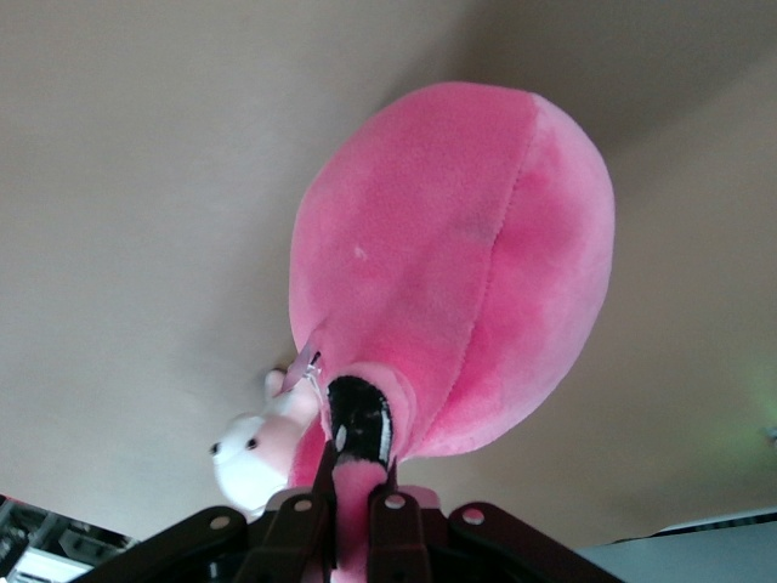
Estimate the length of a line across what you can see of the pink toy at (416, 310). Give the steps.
Physical span ≈ 12.4 cm
Endpoints: (304, 197), (523, 418)
Span in the image = √((523 − 304)² + (418 − 197)²) = 311 px
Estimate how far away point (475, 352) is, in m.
0.161
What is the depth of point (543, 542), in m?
0.100
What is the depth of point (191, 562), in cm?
9.9
